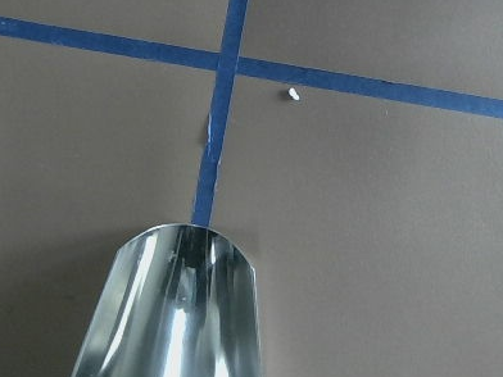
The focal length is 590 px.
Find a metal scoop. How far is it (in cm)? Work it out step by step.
Location: (167, 358)
Endpoints: (90, 325), (255, 325)
Size in pixels = 255 − 90 = 165 px
Physical size ≈ 8.2 cm
Distance from the camera = focal length × physical size / size in pixels = 590 × 8.2 / 165 = 29.3 cm
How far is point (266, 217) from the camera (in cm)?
32.0
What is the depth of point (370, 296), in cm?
32.0
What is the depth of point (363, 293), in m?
0.320
